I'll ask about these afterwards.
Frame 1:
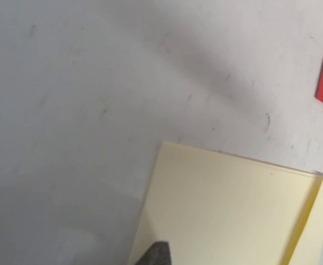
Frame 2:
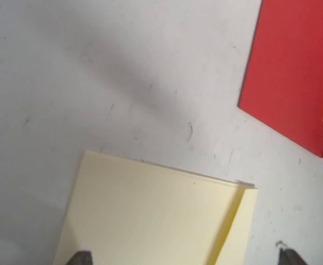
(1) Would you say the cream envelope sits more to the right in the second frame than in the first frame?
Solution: no
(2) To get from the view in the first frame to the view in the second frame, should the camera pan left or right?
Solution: right
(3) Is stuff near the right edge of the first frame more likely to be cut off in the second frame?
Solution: no
